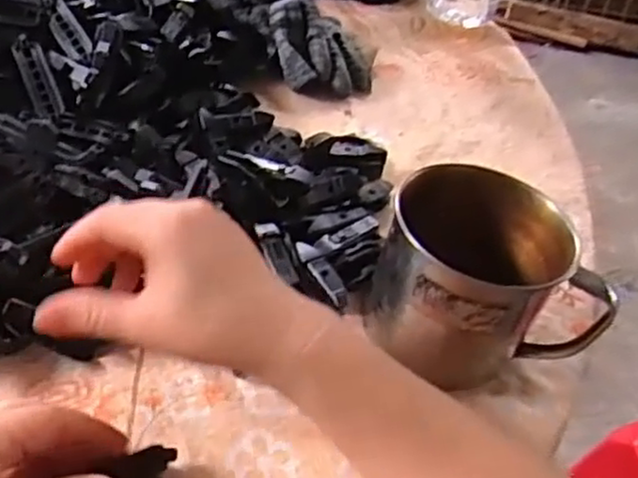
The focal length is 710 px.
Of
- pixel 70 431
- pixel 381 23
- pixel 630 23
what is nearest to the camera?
pixel 70 431

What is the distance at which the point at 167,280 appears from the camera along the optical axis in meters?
0.31

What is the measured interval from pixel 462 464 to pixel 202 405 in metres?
0.13

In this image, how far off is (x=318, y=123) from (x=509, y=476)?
0.30 metres

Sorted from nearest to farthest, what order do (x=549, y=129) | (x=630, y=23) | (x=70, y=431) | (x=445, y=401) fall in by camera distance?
(x=70, y=431) < (x=445, y=401) < (x=549, y=129) < (x=630, y=23)

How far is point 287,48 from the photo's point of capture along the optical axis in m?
0.56

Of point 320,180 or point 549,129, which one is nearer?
point 320,180

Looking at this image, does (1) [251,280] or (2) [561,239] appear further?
(2) [561,239]

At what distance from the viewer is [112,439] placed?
1.053ft

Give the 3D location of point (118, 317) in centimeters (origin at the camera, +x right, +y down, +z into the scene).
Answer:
(-9.0, 3.6, 31.2)

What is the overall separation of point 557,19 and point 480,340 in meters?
1.56

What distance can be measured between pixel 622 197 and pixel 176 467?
134.0 centimetres

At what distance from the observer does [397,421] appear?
1.079 ft

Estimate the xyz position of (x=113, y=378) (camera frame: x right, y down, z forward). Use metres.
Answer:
(-0.110, 0.074, 0.371)

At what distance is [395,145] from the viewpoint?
54.8cm

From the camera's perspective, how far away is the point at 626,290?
1.43 meters

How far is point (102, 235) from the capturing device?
322mm

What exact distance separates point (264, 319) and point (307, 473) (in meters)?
0.10

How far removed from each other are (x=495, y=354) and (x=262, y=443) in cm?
13.4

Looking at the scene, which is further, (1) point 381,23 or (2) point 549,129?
(1) point 381,23

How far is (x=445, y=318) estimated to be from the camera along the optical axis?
0.37m

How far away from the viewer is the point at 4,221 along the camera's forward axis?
37.5cm

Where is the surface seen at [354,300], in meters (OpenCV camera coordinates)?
(0.020, 0.036, 0.430)
